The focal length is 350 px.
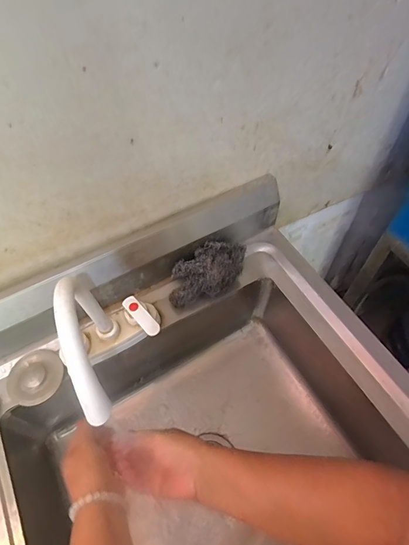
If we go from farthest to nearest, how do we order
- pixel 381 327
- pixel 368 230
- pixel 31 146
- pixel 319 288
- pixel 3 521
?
pixel 381 327
pixel 368 230
pixel 319 288
pixel 3 521
pixel 31 146

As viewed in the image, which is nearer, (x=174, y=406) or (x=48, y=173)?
(x=48, y=173)

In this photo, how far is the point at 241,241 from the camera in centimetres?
69.3

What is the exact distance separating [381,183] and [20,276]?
85.0 centimetres

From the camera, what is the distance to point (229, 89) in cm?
46.3

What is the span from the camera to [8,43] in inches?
12.44

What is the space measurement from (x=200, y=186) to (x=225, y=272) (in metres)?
0.15

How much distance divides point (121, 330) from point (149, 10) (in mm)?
423

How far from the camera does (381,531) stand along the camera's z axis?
0.30 m

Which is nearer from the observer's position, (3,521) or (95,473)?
(95,473)

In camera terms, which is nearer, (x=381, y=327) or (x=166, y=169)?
(x=166, y=169)

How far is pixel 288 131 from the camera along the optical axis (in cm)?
57.8

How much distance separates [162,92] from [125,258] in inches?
9.96

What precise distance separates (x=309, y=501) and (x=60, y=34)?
50.8cm

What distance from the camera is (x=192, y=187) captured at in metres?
0.57

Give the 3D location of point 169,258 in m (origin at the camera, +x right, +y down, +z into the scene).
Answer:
(-0.060, -0.024, 0.601)

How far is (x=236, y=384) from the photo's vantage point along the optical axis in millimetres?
725

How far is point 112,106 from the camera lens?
40.4 centimetres

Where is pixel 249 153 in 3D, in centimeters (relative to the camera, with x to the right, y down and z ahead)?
(7.5, -19.5, 57.6)

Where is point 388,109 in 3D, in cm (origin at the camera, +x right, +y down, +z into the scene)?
(34.1, -30.1, 64.8)

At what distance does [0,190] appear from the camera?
415 mm

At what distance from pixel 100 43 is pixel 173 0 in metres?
0.09

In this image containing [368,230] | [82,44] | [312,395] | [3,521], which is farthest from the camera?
[368,230]
